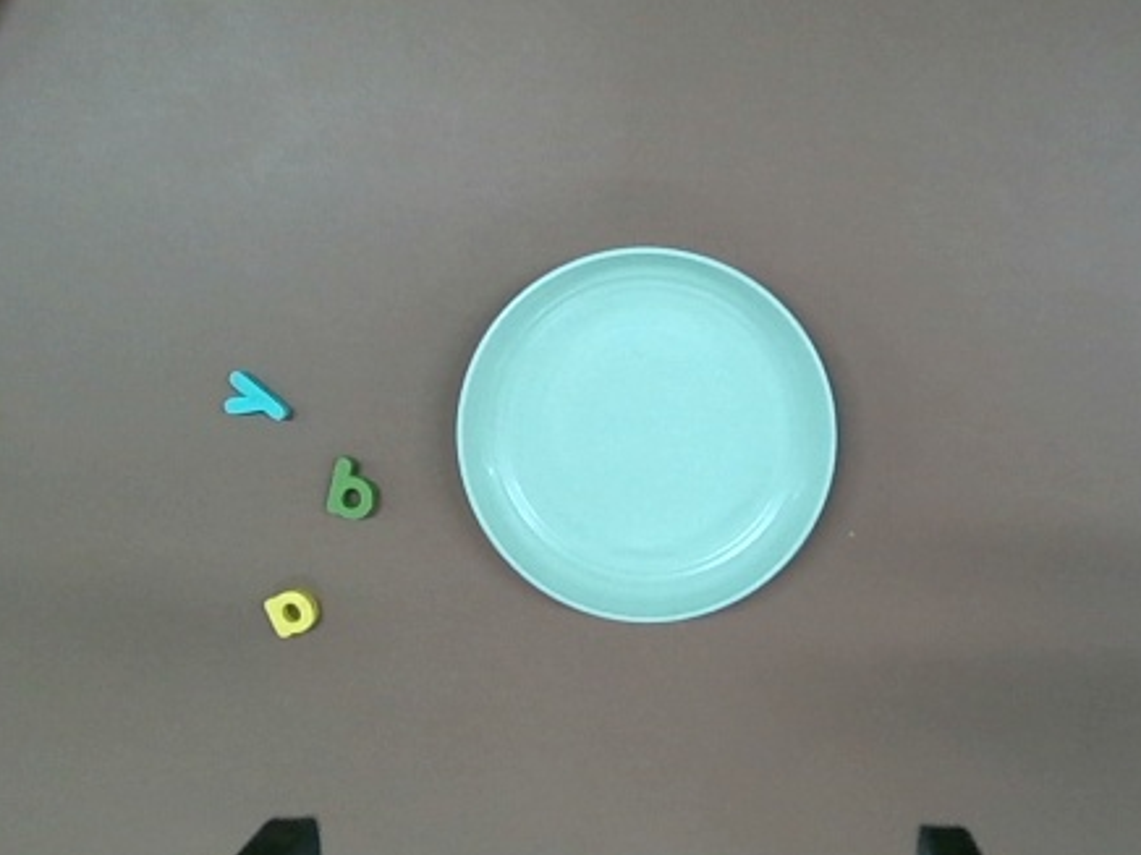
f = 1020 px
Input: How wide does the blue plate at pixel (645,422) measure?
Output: Somewhere near 7.8 inches.
